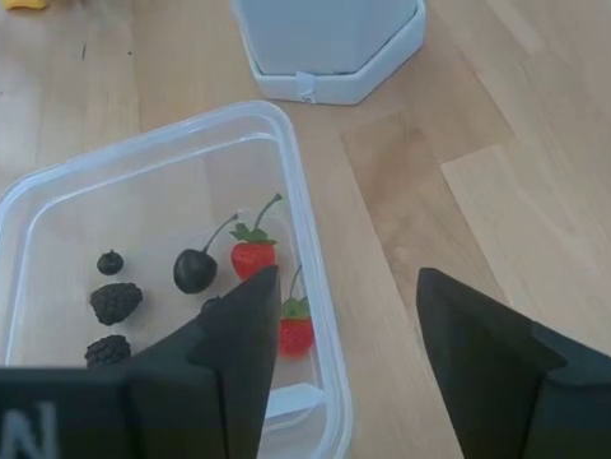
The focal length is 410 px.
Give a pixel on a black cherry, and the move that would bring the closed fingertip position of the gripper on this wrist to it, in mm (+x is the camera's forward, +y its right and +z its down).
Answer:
(195, 269), offset (115, -70, 3)

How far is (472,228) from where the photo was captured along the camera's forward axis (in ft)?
0.71

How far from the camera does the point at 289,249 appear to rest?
0.24m

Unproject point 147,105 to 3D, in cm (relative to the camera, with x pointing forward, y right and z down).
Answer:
(32.5, -12.3, -9.6)

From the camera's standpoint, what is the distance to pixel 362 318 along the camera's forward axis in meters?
0.21

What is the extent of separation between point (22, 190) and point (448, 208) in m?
0.23

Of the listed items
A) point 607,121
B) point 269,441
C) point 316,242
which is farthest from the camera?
point 607,121

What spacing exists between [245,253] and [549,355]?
17.5cm

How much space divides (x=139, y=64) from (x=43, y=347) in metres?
0.23

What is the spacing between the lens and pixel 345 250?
231 mm

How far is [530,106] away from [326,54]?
121 mm

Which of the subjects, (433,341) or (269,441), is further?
(269,441)

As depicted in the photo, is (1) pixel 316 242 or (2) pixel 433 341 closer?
(2) pixel 433 341

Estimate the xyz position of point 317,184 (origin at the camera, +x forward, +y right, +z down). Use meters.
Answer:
(0.254, 0.007, -0.027)

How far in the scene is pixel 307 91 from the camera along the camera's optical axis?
0.877ft

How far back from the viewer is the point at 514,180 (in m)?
0.22

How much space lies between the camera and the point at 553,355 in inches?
2.53

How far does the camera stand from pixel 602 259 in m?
0.19
